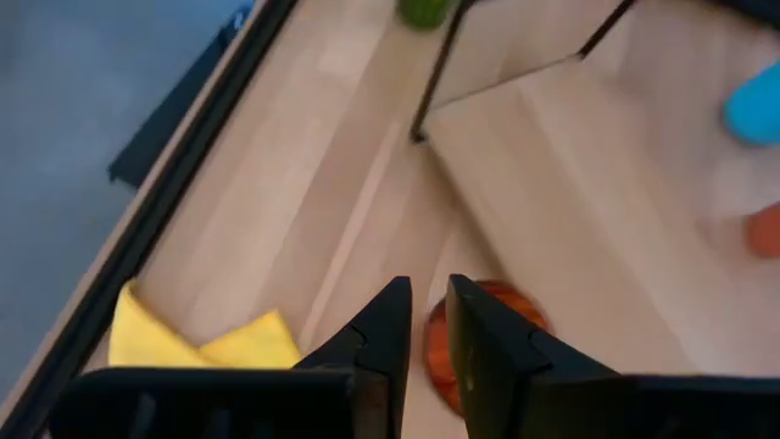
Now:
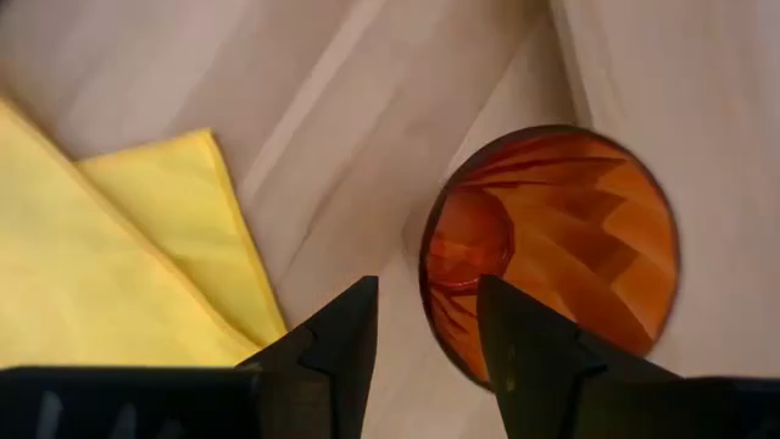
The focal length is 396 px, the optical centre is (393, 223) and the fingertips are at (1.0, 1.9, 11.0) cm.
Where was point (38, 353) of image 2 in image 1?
out of view
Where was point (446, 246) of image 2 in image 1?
[437, 355]
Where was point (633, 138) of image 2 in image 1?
[534, 277]
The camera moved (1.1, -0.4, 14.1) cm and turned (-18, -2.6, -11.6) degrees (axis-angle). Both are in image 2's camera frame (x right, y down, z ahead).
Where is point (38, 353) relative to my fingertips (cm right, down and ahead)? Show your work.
In image 1: out of view, so can't triangulate
Estimated depth ~ 19.8 cm
Right of the camera ~ -18.0 cm
Down from the camera ~ 6.5 cm
Offset = (right, down, depth) - fingertips = (-18.0, 6.5, 19.8) - (1.0, 1.9, 11.0) = (-19.0, 4.6, 8.8) cm
Between the fingers? no
